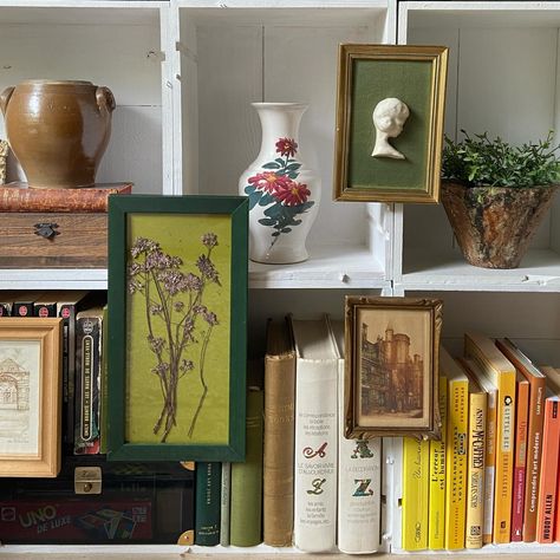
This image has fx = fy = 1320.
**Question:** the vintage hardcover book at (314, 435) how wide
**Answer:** About 0.04 metres.

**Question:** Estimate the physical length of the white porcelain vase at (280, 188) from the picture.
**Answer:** About 0.17 metres.

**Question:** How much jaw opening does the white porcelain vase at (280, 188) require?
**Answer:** About 0.09 metres.

